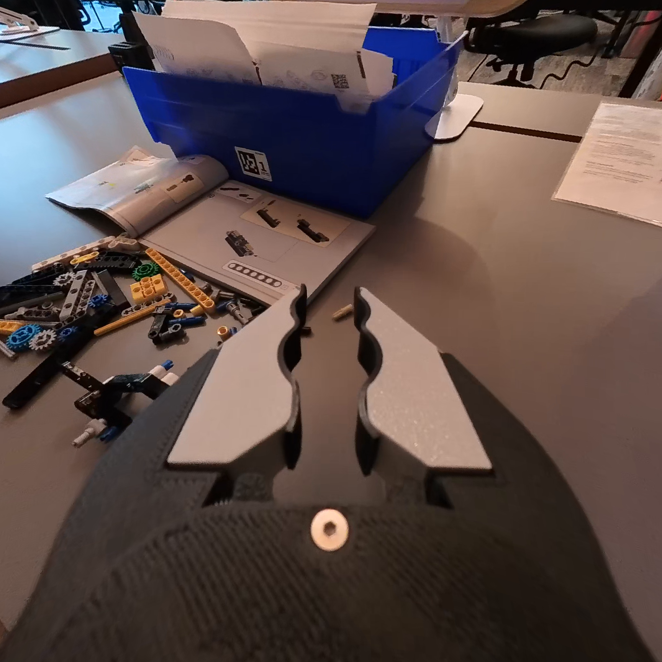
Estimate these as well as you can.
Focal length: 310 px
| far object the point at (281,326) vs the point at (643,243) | the point at (643,243) |
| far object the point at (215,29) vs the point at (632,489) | the point at (215,29) |
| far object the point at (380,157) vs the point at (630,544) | the point at (380,157) |
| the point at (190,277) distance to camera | 25.5 centimetres |
